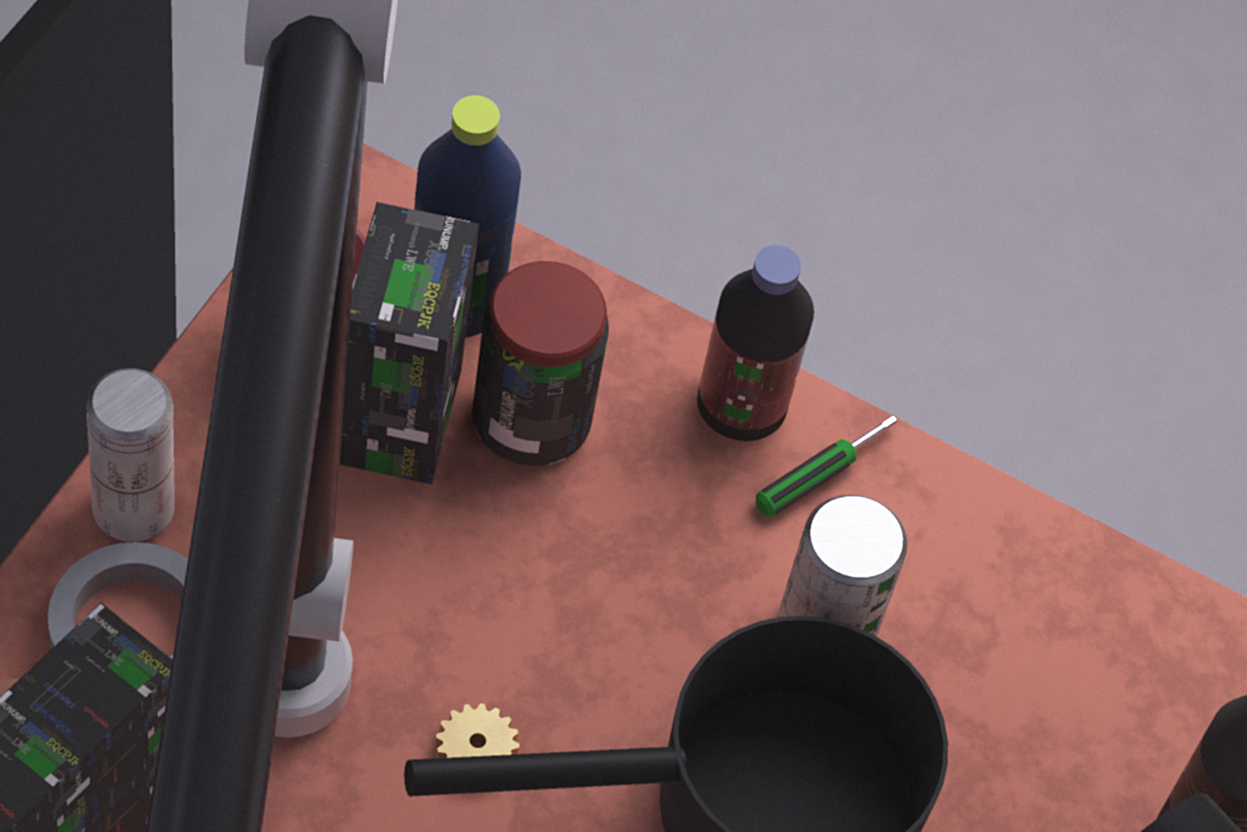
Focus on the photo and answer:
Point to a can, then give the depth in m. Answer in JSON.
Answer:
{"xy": [847, 563], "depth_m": 2.021}

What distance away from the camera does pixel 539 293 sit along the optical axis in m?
2.089

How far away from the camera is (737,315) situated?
210.8cm

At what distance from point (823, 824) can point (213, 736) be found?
0.777 meters

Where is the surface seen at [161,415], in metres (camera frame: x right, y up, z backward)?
(-0.286, 0.000, -2.011)

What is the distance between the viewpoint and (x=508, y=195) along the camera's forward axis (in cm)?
211.1

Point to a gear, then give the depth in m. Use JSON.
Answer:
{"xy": [477, 731], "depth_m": 2.054}

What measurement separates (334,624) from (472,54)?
4.450 ft

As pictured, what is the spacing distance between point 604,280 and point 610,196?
876mm

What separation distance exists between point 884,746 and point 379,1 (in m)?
0.751

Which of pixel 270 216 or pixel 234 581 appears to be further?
pixel 270 216

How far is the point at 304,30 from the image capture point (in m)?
1.519

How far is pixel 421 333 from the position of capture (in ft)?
6.617

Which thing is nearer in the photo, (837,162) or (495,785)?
(495,785)

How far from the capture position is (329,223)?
147.9 cm

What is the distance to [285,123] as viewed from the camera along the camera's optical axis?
1495mm

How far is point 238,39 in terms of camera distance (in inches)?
125.45

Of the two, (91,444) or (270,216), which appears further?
(91,444)

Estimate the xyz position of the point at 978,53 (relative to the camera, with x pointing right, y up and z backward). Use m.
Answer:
(0.359, 0.366, -3.278)
